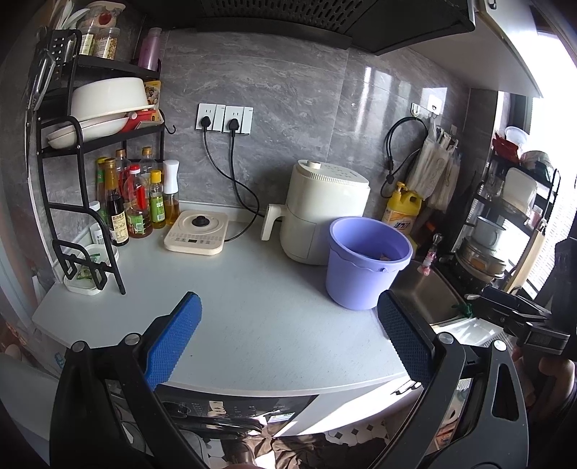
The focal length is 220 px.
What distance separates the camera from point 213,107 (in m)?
0.58

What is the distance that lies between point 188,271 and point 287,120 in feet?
1.73

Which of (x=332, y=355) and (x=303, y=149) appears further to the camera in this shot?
(x=303, y=149)

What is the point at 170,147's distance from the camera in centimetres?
62.2

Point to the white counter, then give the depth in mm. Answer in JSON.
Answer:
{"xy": [252, 318], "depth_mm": 428}

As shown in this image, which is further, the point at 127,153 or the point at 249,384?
the point at 127,153

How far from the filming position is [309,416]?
46.2 centimetres

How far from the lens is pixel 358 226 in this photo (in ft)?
1.80

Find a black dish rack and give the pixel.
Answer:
(83, 144)

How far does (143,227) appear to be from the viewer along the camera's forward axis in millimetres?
563

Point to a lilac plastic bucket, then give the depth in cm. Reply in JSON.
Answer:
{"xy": [366, 262], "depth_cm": 38.9}

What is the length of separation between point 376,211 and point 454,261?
374 millimetres

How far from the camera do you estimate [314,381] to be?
12.58 inches

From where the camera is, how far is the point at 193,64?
19.57 inches

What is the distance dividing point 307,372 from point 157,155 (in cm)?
74.6

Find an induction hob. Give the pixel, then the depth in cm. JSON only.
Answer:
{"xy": [197, 233], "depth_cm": 60.9}

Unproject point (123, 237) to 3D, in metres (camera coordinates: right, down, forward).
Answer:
(-0.476, 0.018, 0.516)

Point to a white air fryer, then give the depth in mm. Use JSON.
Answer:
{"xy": [321, 209], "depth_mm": 533}

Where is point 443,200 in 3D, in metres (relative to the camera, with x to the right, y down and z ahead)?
(0.618, -0.122, 0.717)

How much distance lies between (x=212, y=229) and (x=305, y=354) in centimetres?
44.8

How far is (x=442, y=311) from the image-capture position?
0.60m
